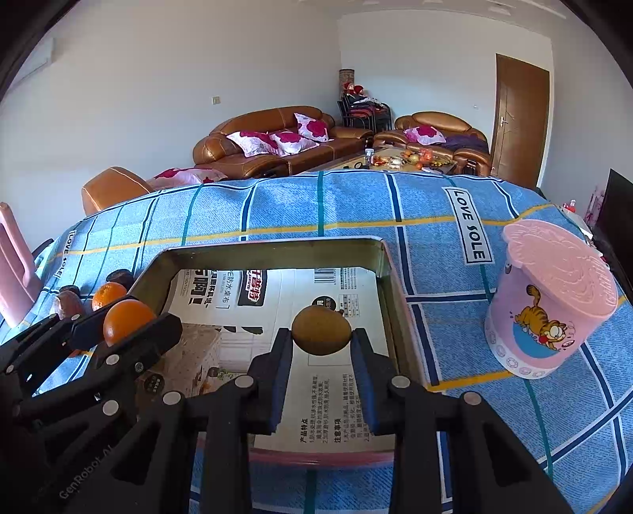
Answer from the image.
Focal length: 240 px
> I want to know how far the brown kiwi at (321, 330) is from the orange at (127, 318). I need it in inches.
That's roughly 4.0in.
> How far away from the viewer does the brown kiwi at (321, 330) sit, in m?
It's roughly 0.113m from the lens.
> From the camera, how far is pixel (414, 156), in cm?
The camera is 152.2cm from pixel (414, 156).
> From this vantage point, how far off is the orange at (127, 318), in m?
About 0.095m.
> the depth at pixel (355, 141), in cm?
Roughly 265.1cm.
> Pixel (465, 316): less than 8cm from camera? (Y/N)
N
